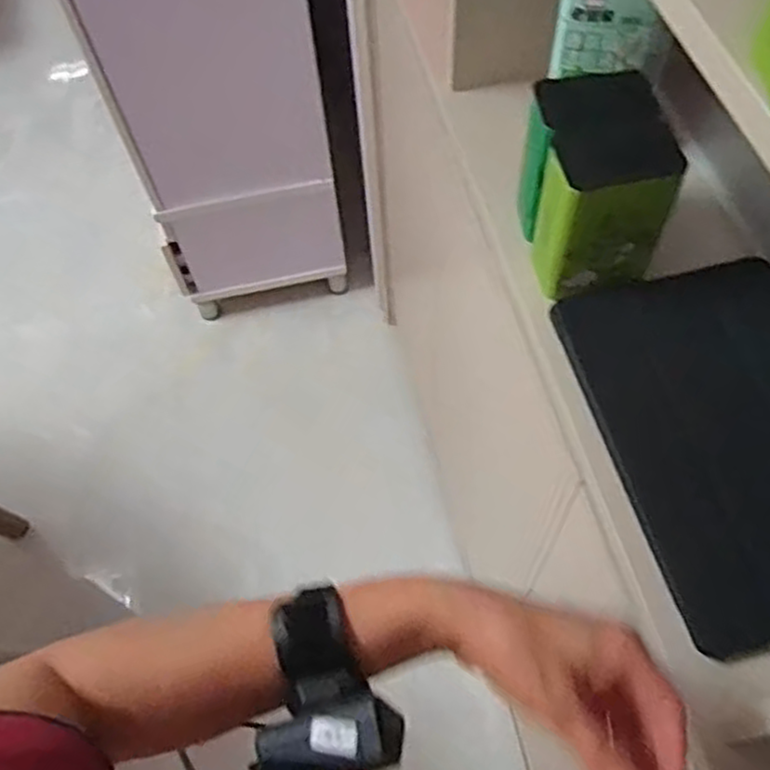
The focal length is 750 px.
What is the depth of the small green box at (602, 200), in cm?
61.7
